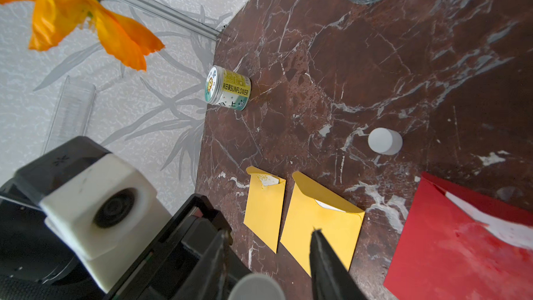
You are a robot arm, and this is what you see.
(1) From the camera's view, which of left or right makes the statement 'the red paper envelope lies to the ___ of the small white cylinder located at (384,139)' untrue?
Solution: left
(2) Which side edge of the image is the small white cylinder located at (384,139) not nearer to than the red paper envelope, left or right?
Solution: right
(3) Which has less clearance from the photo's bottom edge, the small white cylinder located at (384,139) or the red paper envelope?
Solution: the red paper envelope
